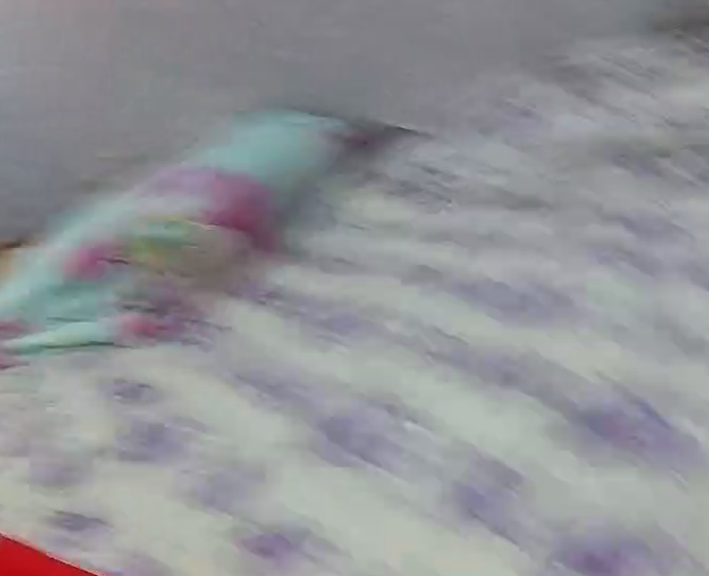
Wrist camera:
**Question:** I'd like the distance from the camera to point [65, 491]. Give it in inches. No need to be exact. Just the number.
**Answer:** 16

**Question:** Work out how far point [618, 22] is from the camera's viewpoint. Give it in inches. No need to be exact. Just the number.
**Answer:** 26

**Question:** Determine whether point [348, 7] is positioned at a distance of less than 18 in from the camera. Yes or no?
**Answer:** No

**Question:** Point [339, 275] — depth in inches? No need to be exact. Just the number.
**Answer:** 23

